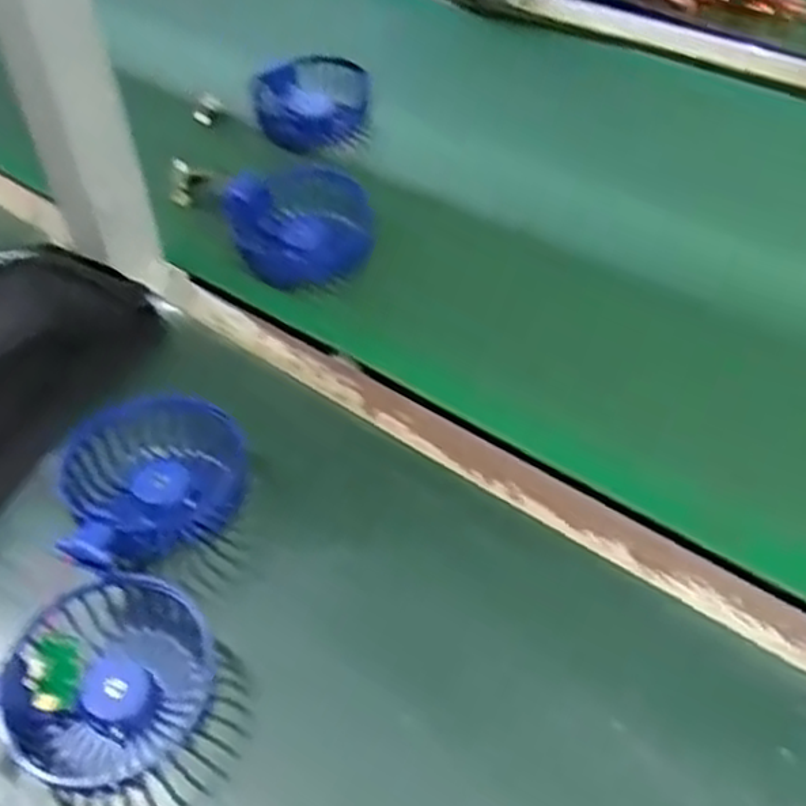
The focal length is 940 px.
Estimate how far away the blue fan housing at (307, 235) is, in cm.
60.7
